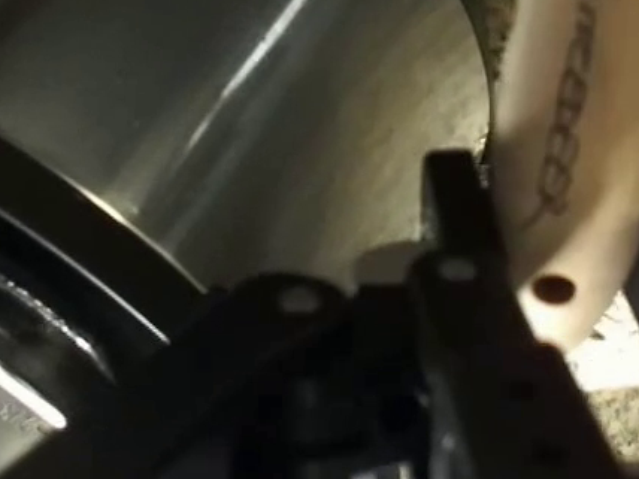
Query: How far does the camera sit from pixel column 121, row 408 in cm?
Result: 10.5 cm.
Query: Tell me the distance from the viewpoint to pixel column 90, row 427. (in cm)
Result: 10.3 cm.
Query: Would you say pixel column 220, row 15 sits under 50 cm away from the camera? Write 1 for yes and 0 for no.
Result: 1
Query: please estimate depth for pixel column 63, row 263
(in cm)
Result: 23.9 cm.
Query: Quick one: depth of pixel column 493, row 282 in cm?
Result: 12.5 cm.
Query: Which one's further back, pixel column 363, row 61 or pixel column 636, row 58?
Result: Pixel column 363, row 61.
